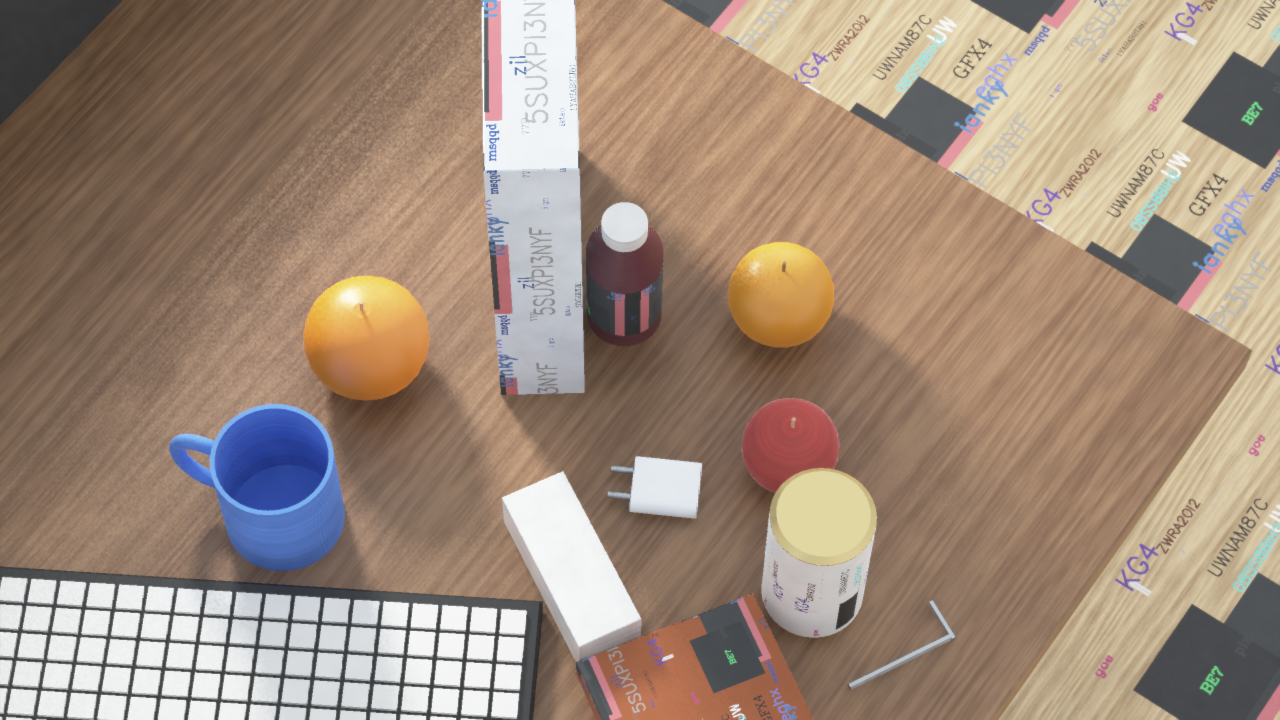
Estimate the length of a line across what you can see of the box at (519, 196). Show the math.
True size: about 5.6 cm
Edge pixels: (485, 197), (579, 195)
Apparent size = sqrt((579 - 485)^2 + (197 - 195)^2) = 94 px
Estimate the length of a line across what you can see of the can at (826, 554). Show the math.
True size: about 6.5 cm
Edge pixels: (766, 543), (869, 562)
Apparent size = sqrt((869 - 766)^2 + (562 - 543)^2) = 105 px
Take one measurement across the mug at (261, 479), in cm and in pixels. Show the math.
True size: about 10.9 cm
Edge pixels: (238, 415), (295, 569)
Apparent size = sqrt((295 - 238)^2 + (569 - 415)^2) = 164 px
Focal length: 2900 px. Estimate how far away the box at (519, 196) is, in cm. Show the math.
Depth = focal length * true size / apparent size = 2900 * 5.6 / 94 = 172.8 cm
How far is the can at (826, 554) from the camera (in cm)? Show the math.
Depth = focal length * true size / apparent size = 2900 * 6.5 / 105 = 179.5 cm
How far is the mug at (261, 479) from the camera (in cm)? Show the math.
Depth = focal length * true size / apparent size = 2900 * 10.9 / 164 = 192.7 cm
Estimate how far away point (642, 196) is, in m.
2.027
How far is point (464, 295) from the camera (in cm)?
198.8
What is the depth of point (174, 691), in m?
1.831
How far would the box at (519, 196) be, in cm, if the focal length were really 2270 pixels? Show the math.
Depth = focal length * true size / apparent size = 2270 * 5.6 / 94 = 135.2 cm
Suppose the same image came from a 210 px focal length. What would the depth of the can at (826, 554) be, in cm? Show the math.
Depth = focal length * true size / apparent size = 210 * 6.5 / 105 = 13.0 cm
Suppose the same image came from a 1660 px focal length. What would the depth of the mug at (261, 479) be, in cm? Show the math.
Depth = focal length * true size / apparent size = 1660 * 10.9 / 164 = 110.3 cm
